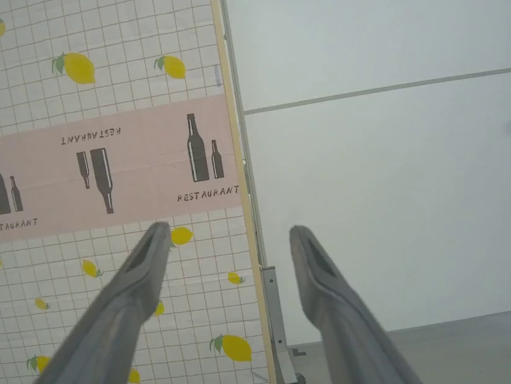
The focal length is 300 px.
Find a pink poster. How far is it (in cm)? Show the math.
Position in the image: (135, 166)
Edge pixels: (34, 131), (51, 234)
Size in pixels = √((51 − 34)² + (234 − 131)²) = 104 px
True size ≈ 30.1 cm
Depth = focal length × true size / size in pixels = 300 × 30.1 / 104 = 86.8 cm
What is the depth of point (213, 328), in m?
0.887
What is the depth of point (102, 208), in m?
0.872
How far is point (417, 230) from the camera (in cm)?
99.6
